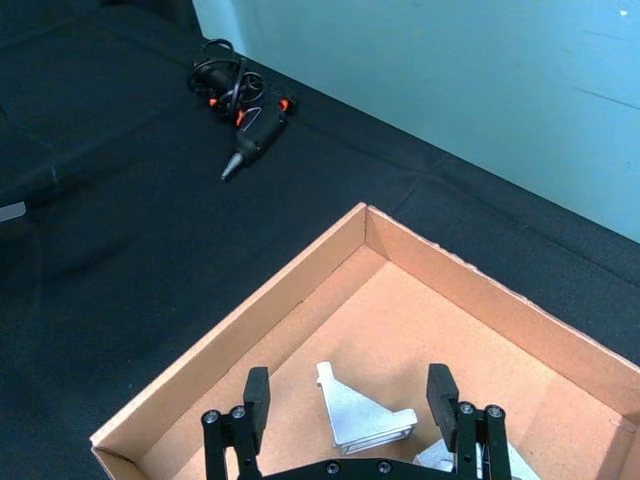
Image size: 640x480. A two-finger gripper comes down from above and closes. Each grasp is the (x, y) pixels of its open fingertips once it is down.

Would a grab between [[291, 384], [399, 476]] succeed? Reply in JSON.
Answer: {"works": true}

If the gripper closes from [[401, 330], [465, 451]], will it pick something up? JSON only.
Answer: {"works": false, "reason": "misses"}

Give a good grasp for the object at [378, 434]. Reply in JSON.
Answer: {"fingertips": [[295, 391], [429, 425]]}

